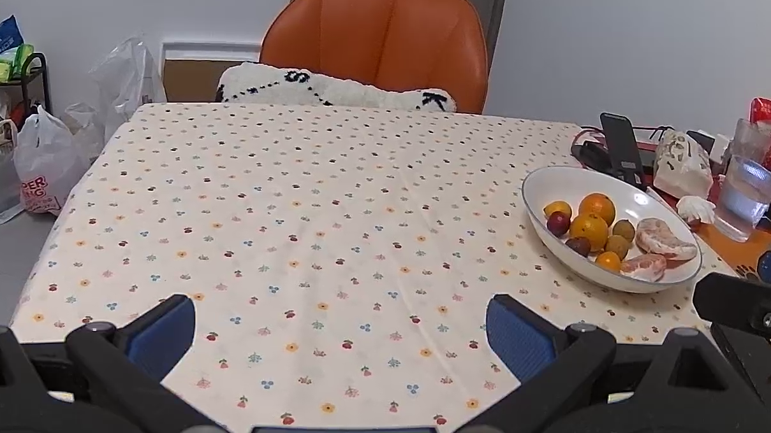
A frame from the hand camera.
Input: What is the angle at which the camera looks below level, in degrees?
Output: roughly 33 degrees
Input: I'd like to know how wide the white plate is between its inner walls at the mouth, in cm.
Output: roughly 19 centimeters
